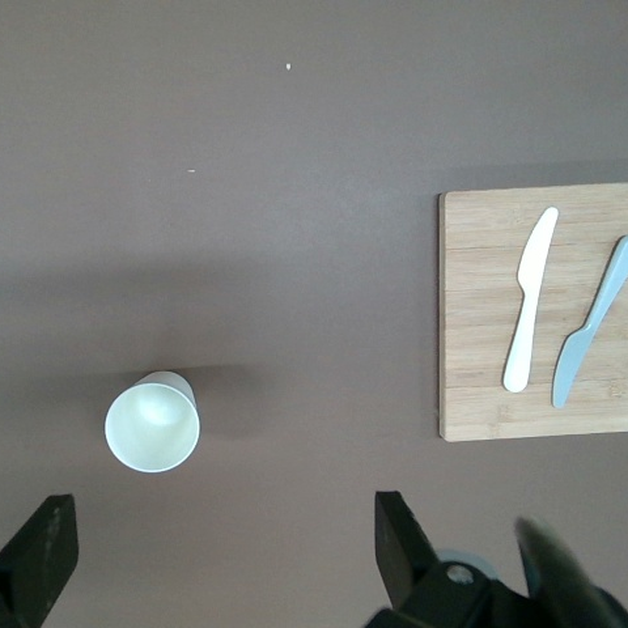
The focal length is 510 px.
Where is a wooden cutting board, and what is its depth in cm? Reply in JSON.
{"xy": [623, 391], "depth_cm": 48.7}
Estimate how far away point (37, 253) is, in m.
0.47
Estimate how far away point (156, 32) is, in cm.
44.4
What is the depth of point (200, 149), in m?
0.46
